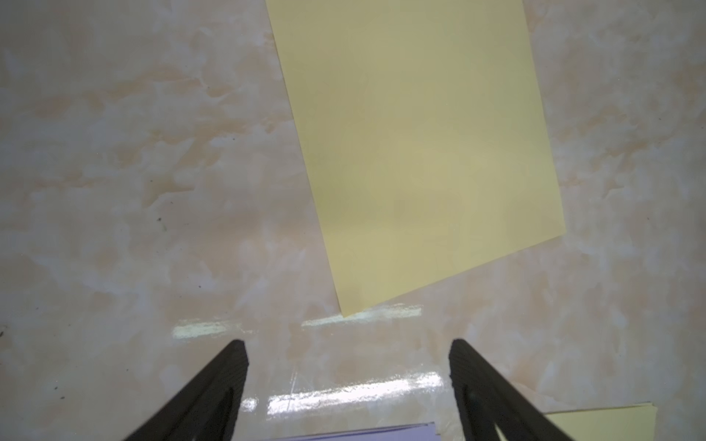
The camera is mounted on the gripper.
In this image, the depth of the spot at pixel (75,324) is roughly 13 cm.
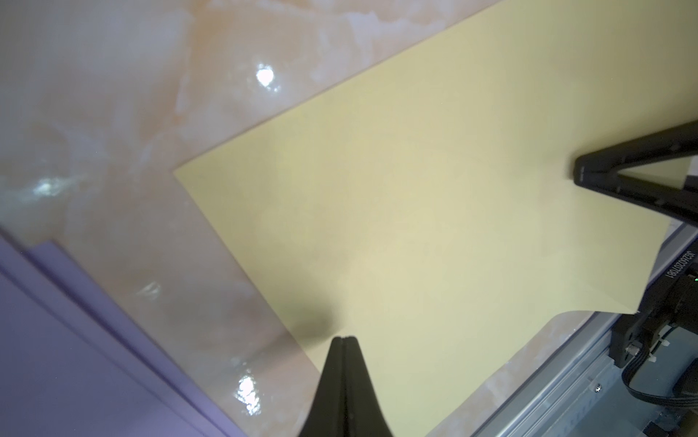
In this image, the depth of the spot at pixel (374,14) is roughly 7 cm.
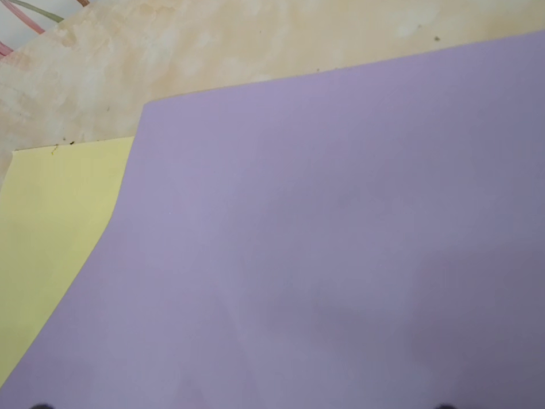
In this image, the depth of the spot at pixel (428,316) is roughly 11 cm.
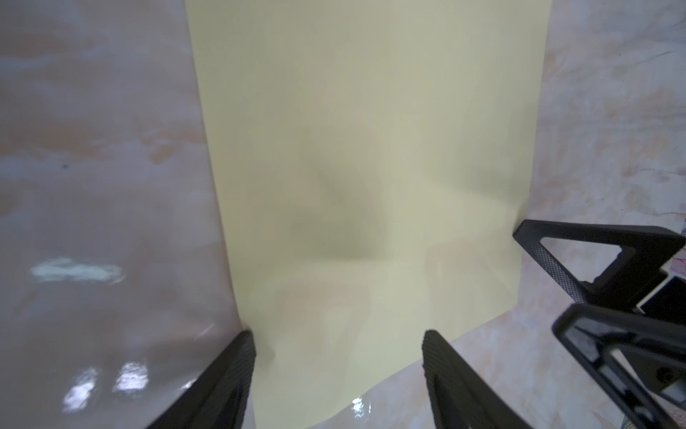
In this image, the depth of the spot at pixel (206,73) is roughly 7 cm.
